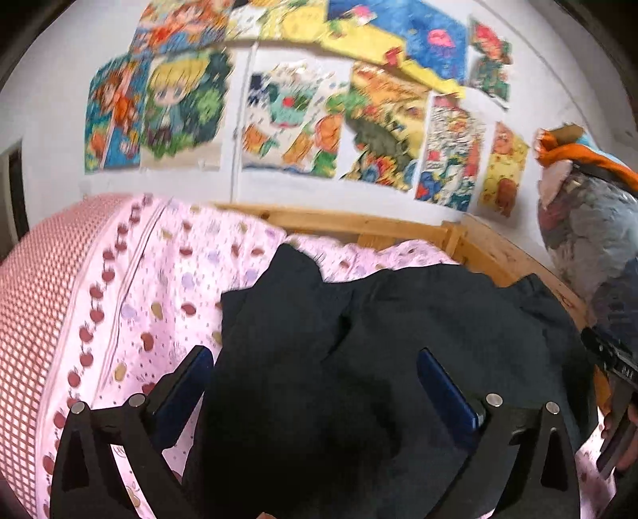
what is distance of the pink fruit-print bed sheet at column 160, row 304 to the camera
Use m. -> Roughly 0.232 meters from the viewpoint.
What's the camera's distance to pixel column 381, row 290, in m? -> The camera is 0.247 meters from pixel column 381, row 290.
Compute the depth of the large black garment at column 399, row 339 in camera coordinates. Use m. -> 0.180 meters, roughly.
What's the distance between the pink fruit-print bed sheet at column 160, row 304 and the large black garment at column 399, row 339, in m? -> I'd say 0.243 meters.
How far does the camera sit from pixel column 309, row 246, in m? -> Close to 0.425 meters.
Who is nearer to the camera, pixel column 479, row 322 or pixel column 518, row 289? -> That's pixel column 479, row 322.
